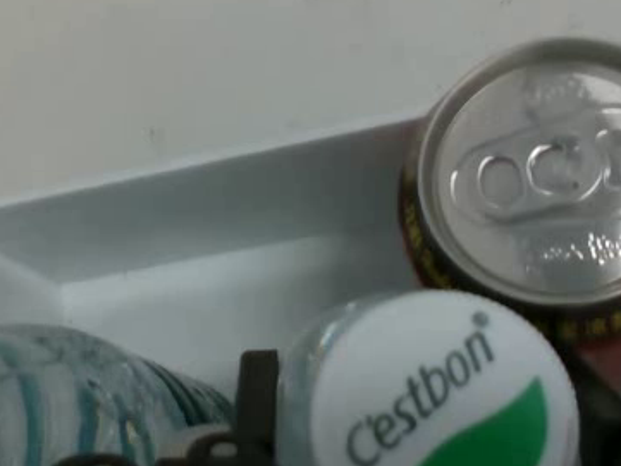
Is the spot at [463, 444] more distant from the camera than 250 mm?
Nope
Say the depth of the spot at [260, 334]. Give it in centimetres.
The spot at [260, 334] sits about 33.7 cm away.
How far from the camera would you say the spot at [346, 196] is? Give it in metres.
Close to 0.309 m.
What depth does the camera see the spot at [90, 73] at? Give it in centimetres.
That's 38.3 cm.
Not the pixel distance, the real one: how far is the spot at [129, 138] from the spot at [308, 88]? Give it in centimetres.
Somewhere around 6.7 cm.
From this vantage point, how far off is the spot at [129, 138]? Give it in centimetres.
I'd say 37.2 cm.
